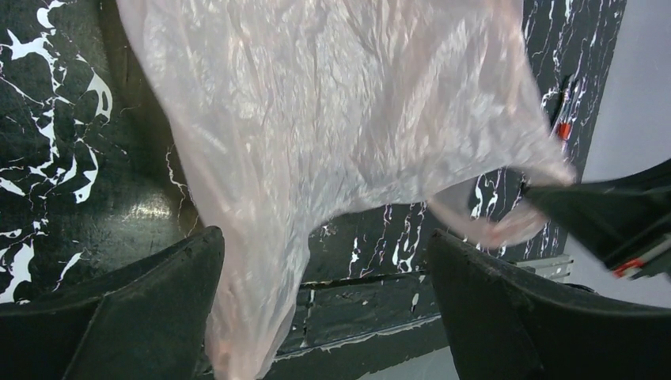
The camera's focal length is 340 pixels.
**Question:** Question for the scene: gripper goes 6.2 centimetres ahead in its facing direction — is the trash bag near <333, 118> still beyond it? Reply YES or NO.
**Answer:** YES.

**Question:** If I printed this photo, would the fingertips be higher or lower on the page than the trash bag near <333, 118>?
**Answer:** Lower.

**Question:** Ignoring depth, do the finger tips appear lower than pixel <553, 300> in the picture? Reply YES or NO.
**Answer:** NO.

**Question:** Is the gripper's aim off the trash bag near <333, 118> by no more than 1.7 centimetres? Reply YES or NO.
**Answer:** NO.

